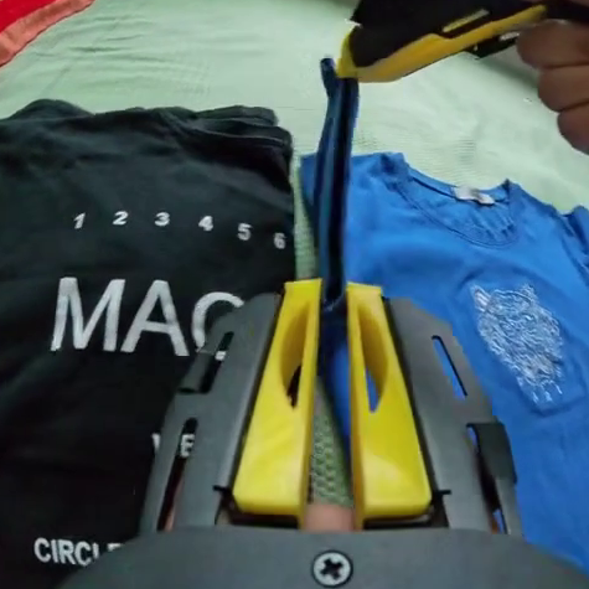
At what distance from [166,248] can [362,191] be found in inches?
8.99

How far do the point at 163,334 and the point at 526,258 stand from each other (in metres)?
0.459

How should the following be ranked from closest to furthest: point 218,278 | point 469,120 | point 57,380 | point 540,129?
point 57,380 < point 218,278 < point 469,120 < point 540,129

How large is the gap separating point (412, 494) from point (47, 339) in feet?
0.679

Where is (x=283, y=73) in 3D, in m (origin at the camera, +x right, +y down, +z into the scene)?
(-0.027, -0.367, 0.517)

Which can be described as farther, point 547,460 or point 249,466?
point 547,460

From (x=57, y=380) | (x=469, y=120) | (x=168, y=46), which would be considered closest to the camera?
(x=57, y=380)

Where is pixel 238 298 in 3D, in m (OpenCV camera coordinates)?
(-0.038, 0.002, 0.235)

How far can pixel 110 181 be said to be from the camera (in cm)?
24.2

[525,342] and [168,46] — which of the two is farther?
[168,46]

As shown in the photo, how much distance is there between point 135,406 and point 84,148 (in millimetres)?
215

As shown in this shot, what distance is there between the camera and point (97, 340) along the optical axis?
0.185m

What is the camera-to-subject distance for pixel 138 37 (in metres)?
0.498

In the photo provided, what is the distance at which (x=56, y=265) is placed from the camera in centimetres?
19.8

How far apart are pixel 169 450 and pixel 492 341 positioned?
34.5 cm

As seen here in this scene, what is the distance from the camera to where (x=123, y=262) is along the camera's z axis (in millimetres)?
210

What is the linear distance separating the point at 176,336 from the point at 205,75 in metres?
0.440

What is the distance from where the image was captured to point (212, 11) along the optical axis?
0.638m

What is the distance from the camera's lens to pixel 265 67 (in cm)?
51.5

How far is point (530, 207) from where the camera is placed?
48.3 cm

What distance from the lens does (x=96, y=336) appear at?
0.610 ft

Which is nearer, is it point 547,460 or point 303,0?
point 547,460

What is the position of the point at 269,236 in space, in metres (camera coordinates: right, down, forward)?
(-0.019, -0.045, 0.265)
